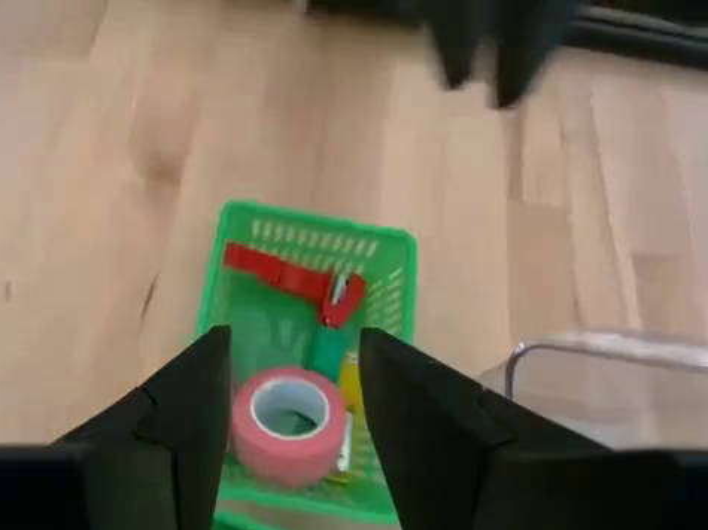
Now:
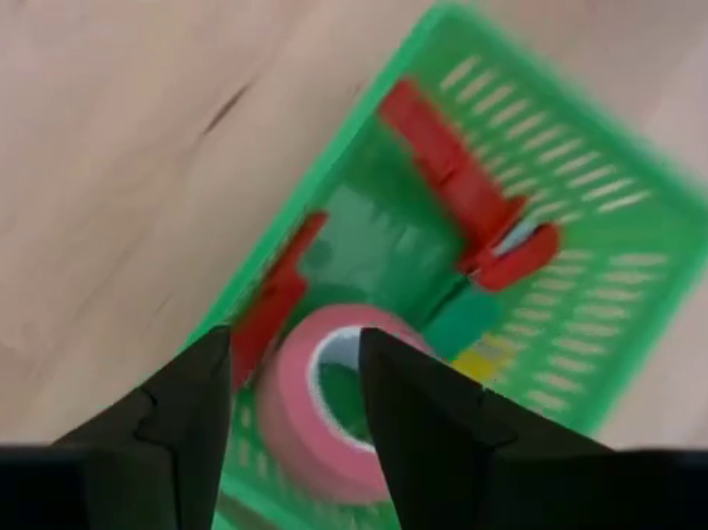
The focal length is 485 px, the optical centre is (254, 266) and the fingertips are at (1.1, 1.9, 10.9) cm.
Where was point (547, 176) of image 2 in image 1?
[333, 253]
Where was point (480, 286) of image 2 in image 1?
[331, 327]
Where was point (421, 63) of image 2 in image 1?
[231, 231]
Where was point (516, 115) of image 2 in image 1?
[294, 234]
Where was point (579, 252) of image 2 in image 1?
[375, 282]
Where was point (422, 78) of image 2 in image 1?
[239, 238]
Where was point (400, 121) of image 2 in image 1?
[240, 263]
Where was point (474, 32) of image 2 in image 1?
[247, 209]
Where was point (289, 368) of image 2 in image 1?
[238, 411]
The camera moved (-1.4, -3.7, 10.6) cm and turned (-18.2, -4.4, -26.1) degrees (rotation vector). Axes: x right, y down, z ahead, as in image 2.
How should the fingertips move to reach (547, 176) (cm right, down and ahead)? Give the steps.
In image 1: (333, 253)
Lens distortion: small
With the camera's turn undone = (333, 253) rotated by (18.2, 4.4, 26.1) degrees = (409, 145)
Disparity in x = 409 − 547 = -138 px
Pixels from centre = 409 − 254 = 155 px
Depth = (focal length × move right − pixels from centre × move ahead) ÷ disparity = (485 × (-1.4) − 155 × 10.6) ÷ (-138) = (-679 − 1643) ÷ (-138) = -2322 ÷ (-138) = 16.8 cm
Right of the camera ≈ 10.3 cm
Down from the camera ≈ -3.2 cm
From the fingertips = (right, down, depth) − fingertips = (10.3, -3.2, 16.8) − (1.1, 1.9, 10.9) = (9.2, -5.1, 5.9) cm
Between the fingers? no
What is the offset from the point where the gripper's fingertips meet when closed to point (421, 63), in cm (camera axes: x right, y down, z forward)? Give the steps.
In image 1: (231, 231)
Lens distortion: small
With the camera's turn undone = (231, 231) rotated by (18.2, 4.4, 26.1) degrees = (323, 74)
Disparity in x = 323 − 421 = -98 px
Pixels from centre = 323 − 254 = 69 px
Depth = (focal length × move right − pixels from centre × move ahead) ÷ disparity = (485 × (-1.4) − 69 × 10.6) ÷ (-98) = (-679 − 731.4) ÷ (-98) = -1410.4 ÷ (-98) = 14.4 cm
Right of the camera = (x − centre x) × depth ÷ focal length = (421 − 254) × 14.4 ÷ 485 = 5.0 cm
Down from the camera = (y − centre y) × depth ÷ focal length = (63 − 266) × 14.4 ÷ 485 = -6.0 cm
From the fingertips = (right, down, depth) − fingertips = (5.0, -6.0, 14.4) − (1.1, 1.9, 10.9) = (3.9, -7.9, 3.5) cm
Between the fingers? no
